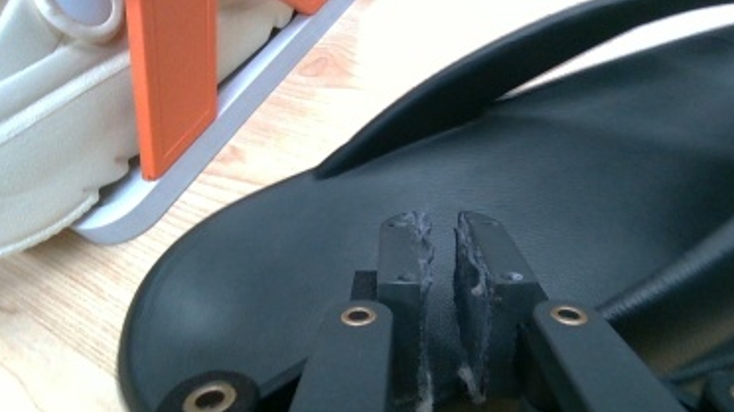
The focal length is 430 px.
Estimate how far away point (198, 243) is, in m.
0.157
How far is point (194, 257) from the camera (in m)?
0.152
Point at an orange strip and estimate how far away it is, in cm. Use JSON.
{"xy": [170, 14], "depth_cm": 14.6}
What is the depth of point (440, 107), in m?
0.163
